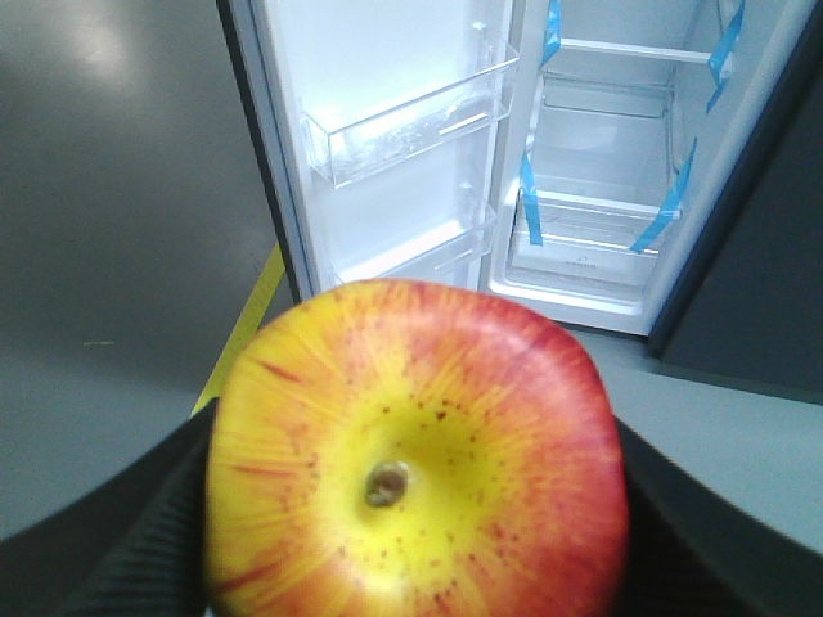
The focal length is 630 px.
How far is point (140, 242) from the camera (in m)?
1.637
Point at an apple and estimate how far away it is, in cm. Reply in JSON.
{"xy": [416, 456], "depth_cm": 9.3}
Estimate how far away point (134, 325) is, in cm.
147.3
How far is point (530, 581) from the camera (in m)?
0.084
